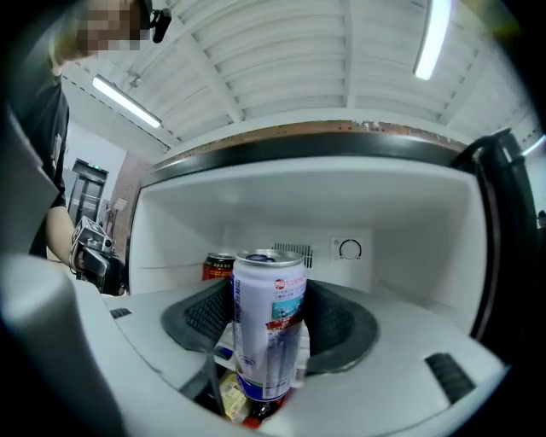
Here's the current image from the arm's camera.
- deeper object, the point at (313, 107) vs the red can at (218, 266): point at (313, 107)
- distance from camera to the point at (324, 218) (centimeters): 20.7
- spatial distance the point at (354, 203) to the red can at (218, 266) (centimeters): 21.8
